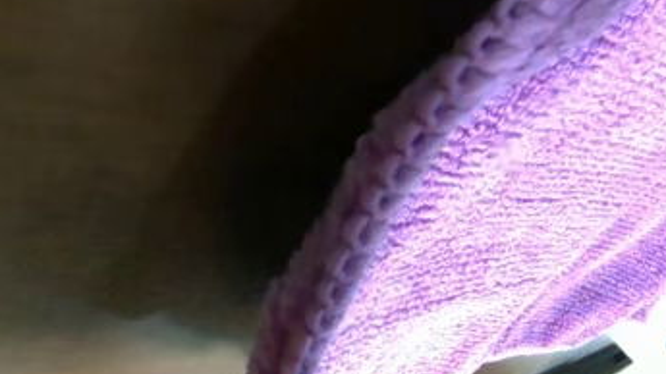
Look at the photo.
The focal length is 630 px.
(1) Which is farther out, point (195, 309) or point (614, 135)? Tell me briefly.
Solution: I think point (614, 135).
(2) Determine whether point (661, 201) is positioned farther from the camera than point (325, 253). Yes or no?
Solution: yes
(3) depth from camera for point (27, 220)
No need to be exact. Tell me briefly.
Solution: 5 cm or so.
